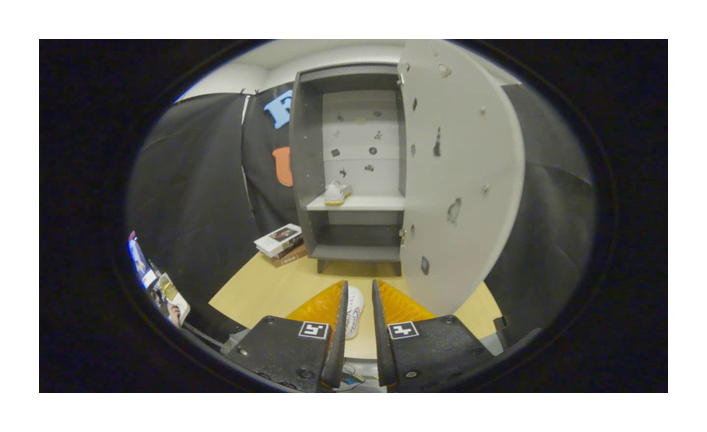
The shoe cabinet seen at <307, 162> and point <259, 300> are 630 mm apart.
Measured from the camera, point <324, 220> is 744 mm away.
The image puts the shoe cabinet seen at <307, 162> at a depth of 529 mm.
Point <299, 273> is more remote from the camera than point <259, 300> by 203 mm.
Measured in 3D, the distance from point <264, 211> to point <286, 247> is 490 mm.
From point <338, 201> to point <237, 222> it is 828 mm.
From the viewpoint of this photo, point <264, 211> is 992 mm away.
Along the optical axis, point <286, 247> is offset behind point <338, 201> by 184 mm.
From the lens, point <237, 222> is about 843 mm away.
